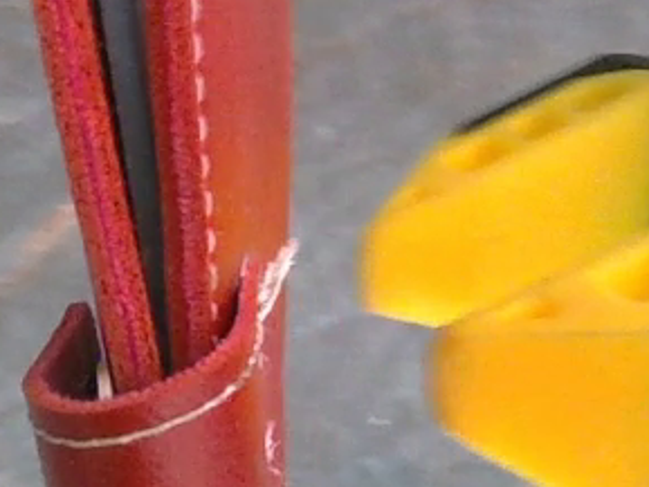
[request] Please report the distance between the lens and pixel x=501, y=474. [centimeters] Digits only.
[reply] 43.9
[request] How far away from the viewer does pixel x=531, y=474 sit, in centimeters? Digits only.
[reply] 12.0
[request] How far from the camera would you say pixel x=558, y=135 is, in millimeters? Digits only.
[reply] 163
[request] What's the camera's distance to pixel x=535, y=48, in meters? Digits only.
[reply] 0.460
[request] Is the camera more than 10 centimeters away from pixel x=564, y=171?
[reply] Yes.
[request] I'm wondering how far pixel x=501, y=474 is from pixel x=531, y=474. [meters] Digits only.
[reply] 0.334
